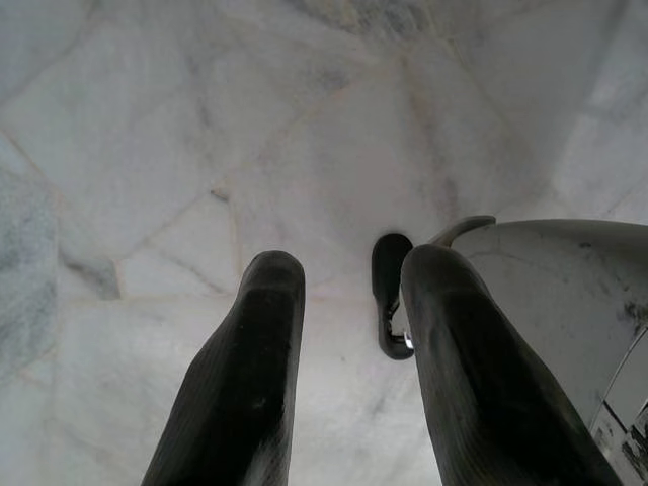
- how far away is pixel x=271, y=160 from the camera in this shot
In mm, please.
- 634 millimetres
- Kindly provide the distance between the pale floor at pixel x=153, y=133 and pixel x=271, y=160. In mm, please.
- 192 millimetres
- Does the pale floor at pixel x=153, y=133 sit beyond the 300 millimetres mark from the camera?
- Yep
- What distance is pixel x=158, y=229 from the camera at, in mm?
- 644 millimetres
